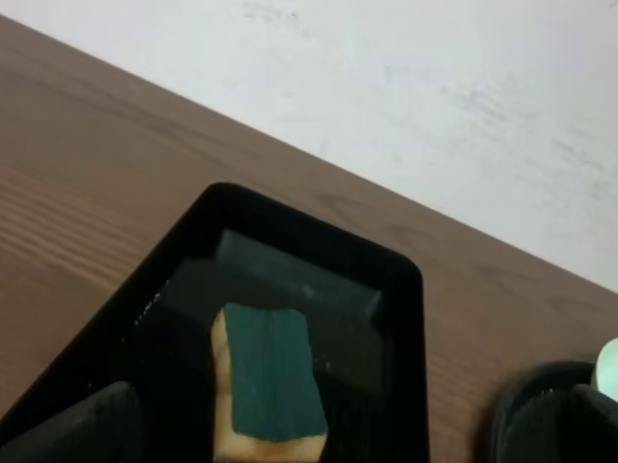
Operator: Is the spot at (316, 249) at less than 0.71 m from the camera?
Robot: Yep.
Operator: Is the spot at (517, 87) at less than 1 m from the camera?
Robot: Yep.
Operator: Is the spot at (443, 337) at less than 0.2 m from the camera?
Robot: Nope.
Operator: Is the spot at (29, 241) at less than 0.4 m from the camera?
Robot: Yep.
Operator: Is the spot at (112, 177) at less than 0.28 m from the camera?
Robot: Nope.
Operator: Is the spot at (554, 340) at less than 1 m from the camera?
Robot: Yep.
